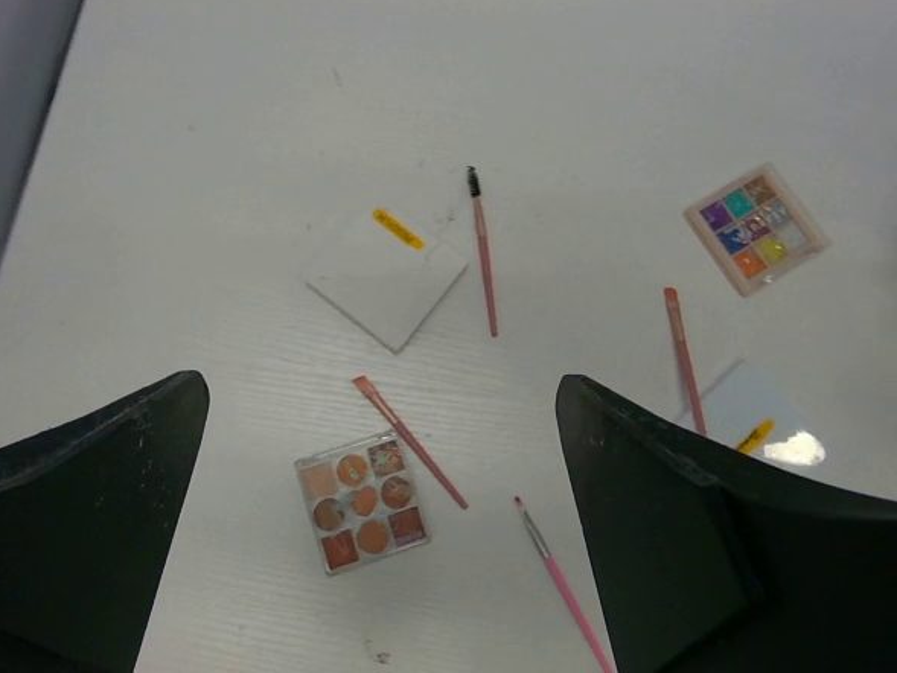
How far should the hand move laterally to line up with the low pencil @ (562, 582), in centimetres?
10.0 to the right
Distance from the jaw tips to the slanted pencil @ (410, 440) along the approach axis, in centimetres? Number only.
9.2
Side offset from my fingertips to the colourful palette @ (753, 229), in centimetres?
24.3 to the right
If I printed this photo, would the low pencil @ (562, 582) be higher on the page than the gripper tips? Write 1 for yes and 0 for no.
0
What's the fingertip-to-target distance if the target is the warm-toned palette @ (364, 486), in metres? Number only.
0.225
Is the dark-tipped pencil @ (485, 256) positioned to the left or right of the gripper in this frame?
right
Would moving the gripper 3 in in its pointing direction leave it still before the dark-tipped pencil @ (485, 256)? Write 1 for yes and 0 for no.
1
